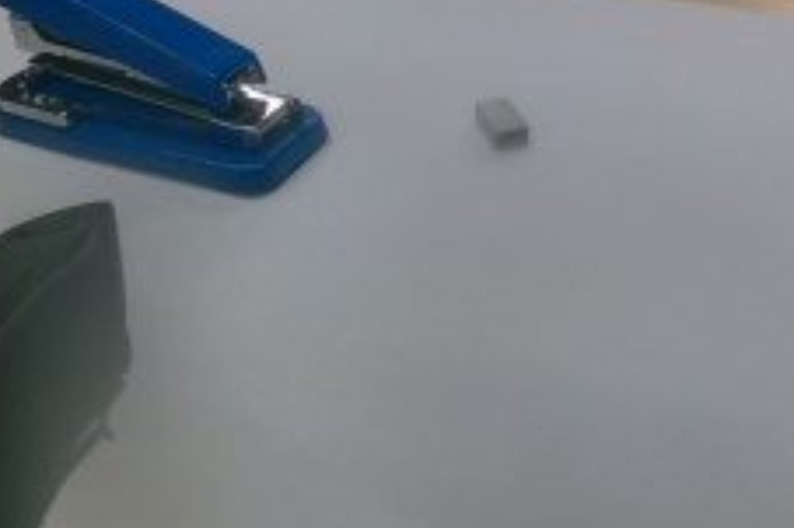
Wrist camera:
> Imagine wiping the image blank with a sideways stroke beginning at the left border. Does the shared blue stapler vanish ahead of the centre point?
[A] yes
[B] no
A
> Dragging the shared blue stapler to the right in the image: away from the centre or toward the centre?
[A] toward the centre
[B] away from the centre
A
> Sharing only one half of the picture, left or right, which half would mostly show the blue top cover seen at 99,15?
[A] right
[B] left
B
